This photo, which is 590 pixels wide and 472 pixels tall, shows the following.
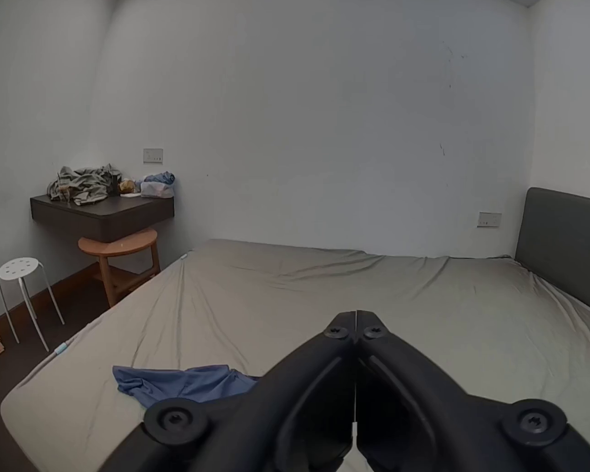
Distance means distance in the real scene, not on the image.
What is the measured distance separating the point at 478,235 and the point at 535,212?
0.399 meters

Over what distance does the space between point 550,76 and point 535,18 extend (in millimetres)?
511

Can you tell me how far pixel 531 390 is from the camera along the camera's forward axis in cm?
41.9

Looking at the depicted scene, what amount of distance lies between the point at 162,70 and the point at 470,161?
2053 mm

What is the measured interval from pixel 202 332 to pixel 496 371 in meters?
0.889

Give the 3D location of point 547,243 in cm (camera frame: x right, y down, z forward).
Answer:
(137.6, 9.9, 96.4)

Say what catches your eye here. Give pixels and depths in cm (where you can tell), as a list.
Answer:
- shirt (184,386): 55.5 cm
- wooden side table (123,261)
- wall shelf (105,214)
- white stool (24,298)

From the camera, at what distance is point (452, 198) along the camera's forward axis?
1.298 metres

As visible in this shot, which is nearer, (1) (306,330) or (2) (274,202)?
(1) (306,330)

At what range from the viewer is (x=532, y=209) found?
110.5 centimetres

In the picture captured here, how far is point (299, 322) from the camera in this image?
862 mm

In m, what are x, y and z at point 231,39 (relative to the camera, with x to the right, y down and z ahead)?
(-0.453, -1.145, 1.247)

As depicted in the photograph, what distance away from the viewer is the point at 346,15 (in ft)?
3.592

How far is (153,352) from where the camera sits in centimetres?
65.3

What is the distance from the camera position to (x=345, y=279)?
1.169 metres

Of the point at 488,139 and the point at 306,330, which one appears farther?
the point at 488,139

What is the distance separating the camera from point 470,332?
2.389 feet
